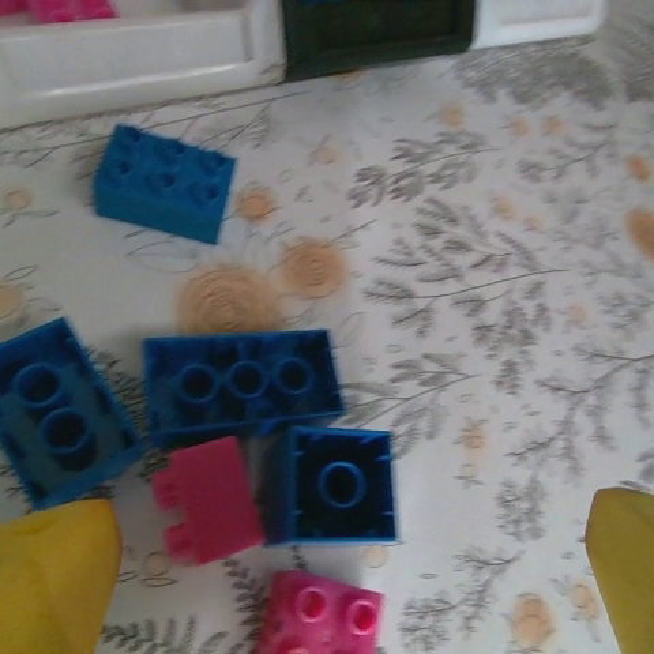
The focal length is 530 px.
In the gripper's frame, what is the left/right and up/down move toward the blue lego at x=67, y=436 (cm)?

Go 8.2 cm to the left and 2.4 cm down.

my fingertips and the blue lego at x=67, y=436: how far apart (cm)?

I'd put it at 10.2 cm.

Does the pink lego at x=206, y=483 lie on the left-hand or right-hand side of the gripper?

Left, I think.

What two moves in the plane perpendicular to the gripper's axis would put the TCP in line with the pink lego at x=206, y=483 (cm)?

In the end effector's frame, pointing the fingers straight at the pink lego at x=206, y=483 calls for a shift of 4.0 cm to the left and 3.2 cm down.

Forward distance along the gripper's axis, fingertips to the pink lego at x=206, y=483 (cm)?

I'd say 4.5 cm.

